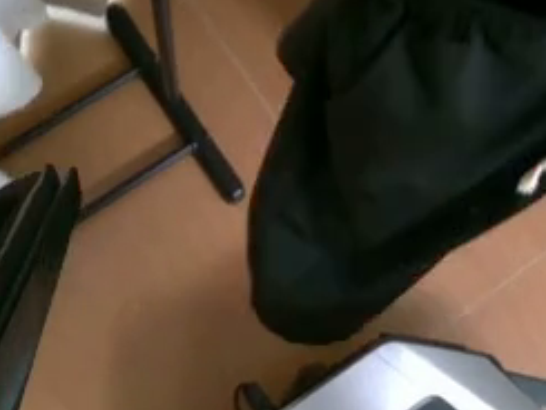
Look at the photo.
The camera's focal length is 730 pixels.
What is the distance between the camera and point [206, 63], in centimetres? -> The depth is 129.0 centimetres.
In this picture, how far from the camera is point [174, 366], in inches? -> The camera is 47.2 inches from point [174, 366].
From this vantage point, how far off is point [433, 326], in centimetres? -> Roughly 124.6 centimetres.
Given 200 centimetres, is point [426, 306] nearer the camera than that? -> yes
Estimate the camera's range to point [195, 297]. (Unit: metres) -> Approximately 1.221 metres.
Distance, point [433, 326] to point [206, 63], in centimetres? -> Just about 60.6 centimetres.
